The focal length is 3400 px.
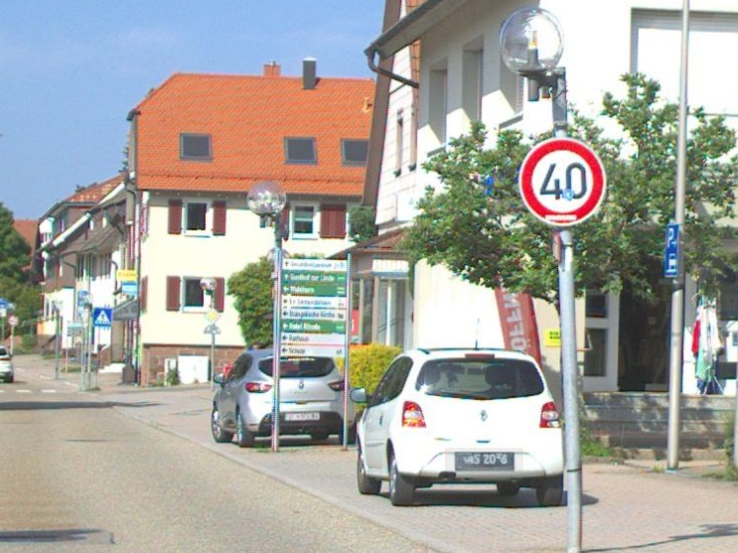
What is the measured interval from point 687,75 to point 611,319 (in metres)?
3.56

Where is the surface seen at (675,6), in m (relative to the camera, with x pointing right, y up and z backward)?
(4.23, 3.70, -46.96)

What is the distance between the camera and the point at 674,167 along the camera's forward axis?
41971 millimetres

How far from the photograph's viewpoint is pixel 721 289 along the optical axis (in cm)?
4847

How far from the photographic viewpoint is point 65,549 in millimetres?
25041

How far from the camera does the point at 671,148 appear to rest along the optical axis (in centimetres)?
4189

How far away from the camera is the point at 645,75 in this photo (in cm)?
4689

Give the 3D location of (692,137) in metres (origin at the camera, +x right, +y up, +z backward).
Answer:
(3.97, 1.70, -41.79)

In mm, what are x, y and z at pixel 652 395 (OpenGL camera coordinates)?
(3934, -1637, -47151)

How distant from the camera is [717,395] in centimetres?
4724

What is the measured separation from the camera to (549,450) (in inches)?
1229

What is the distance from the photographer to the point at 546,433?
3126 centimetres

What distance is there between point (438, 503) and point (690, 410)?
52.4 feet

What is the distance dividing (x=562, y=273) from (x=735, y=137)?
9.85ft

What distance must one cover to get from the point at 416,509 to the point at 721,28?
18.4 m

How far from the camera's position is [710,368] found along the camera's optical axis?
48.3 metres
